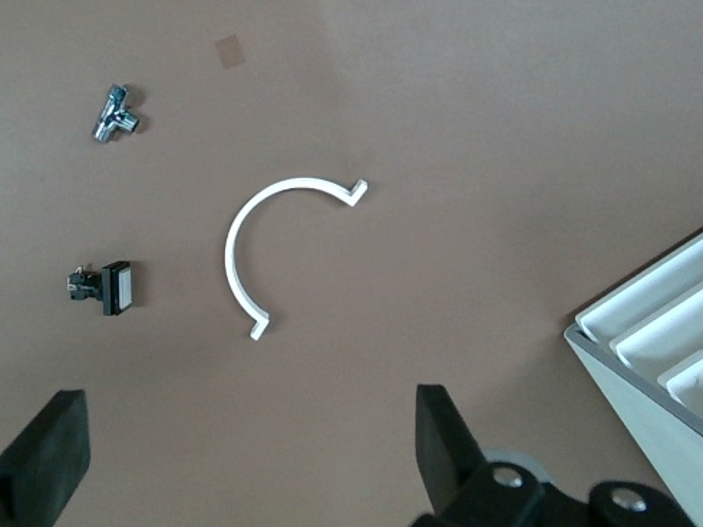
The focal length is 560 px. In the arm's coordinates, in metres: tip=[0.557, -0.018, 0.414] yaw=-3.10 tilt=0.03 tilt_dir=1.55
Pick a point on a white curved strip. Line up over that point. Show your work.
White curved strip: pixel (296, 183)
Going straight down, the gripper lands at: (281, 202)
Error right in the picture ~ 0.016 m
Error up in the picture ~ 0.020 m
Picture right, in the arm's axes = (cos(yaw), sin(yaw)) = (cos(-3.10), sin(-3.10)) = (-0.999, -0.042)
Picture up, in the arm's axes = (-sin(yaw), cos(yaw)) = (0.042, -0.999)
Move = error right * picture right + error up * picture up = 0.016 * (-0.999, -0.042) + 0.020 * (0.042, -0.999) = (-0.015, -0.021) m
Target = tip + move = (0.557, -0.018) + (-0.015, -0.021) = (0.542, -0.039) m
Distance to move = sqrt((-0.015)**2 + (-0.021)**2) = 0.026 m
Lined up before the move (within 0.02 m)? 0.026 >= 0.02, so no
